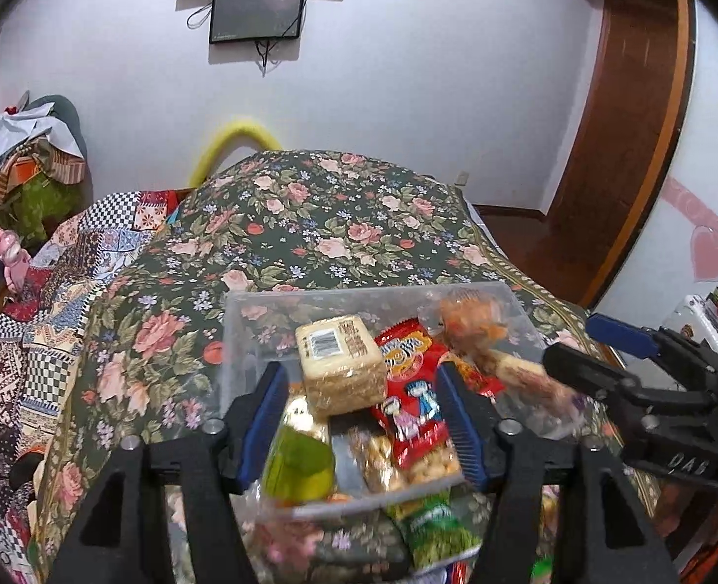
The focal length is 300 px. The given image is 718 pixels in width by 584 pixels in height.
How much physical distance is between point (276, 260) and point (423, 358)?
283 mm

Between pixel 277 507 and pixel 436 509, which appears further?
pixel 436 509

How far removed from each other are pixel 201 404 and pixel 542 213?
98.46 inches

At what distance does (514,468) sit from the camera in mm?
57

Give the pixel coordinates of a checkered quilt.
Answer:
(68,277)

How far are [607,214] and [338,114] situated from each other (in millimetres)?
1728

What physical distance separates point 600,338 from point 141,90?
168.5cm

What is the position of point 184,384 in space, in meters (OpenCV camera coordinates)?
(-0.152, 0.081, 0.223)

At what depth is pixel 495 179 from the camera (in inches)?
70.17

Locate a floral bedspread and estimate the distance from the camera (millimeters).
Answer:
[313, 228], 507 millimeters

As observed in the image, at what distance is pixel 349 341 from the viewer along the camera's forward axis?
8.24 inches

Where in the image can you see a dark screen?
(257, 14)

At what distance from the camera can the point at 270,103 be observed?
1165 mm

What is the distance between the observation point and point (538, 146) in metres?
1.634

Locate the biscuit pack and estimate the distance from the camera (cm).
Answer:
(338,365), 18.9 cm

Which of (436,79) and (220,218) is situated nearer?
(220,218)

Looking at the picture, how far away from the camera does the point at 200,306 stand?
0.299 m

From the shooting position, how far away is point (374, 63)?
1132 millimetres

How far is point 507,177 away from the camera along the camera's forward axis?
5.855 ft

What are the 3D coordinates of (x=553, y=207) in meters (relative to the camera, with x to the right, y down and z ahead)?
(1.464, -0.635, 1.876)
